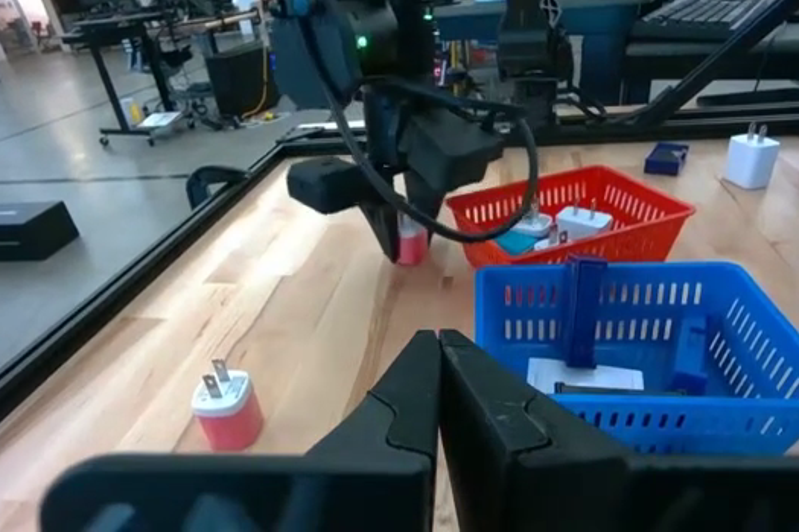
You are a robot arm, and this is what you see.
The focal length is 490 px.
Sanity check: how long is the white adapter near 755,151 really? 6.3 cm
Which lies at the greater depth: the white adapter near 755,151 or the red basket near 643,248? the white adapter
